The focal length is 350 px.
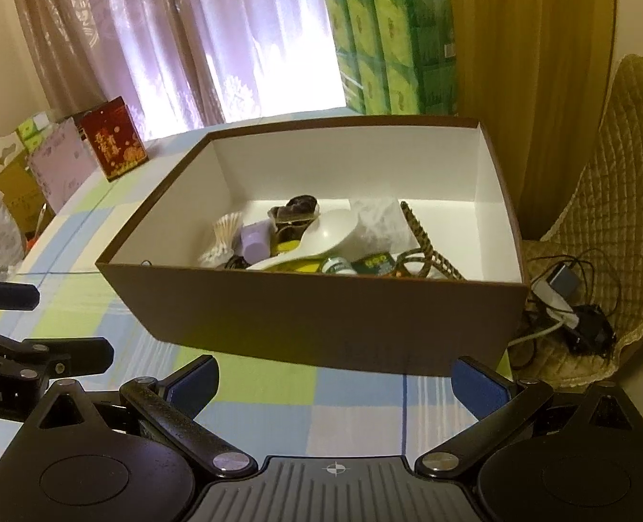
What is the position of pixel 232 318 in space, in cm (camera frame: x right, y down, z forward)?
(-6.9, 4.4, 27.0)

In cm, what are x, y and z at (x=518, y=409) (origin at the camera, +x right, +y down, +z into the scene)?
(4.6, 3.4, 6.9)

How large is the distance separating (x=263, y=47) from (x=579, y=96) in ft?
4.122

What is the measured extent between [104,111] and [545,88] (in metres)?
0.923

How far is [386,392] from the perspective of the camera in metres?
0.269

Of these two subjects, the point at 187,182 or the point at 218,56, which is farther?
the point at 218,56

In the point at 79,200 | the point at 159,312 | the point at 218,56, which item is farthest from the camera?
the point at 218,56

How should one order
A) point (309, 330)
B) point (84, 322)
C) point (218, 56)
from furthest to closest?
point (218, 56) → point (84, 322) → point (309, 330)

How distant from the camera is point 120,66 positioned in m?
1.349

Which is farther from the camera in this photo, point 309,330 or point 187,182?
point 187,182

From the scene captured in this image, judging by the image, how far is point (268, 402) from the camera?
0.919 feet

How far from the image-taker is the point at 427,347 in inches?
9.49

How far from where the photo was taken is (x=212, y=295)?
25.4cm

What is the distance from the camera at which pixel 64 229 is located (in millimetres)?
581

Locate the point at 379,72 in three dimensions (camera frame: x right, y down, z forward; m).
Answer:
(0.096, -0.319, 0.538)

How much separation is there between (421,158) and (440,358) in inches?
9.46

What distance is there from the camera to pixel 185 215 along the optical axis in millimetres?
397

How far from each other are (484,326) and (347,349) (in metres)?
0.105

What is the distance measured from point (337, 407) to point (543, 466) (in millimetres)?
235

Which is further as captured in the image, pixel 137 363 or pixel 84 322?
pixel 84 322

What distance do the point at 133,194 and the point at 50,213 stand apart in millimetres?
853

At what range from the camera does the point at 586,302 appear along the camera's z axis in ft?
1.988

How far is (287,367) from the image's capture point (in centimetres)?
30.2
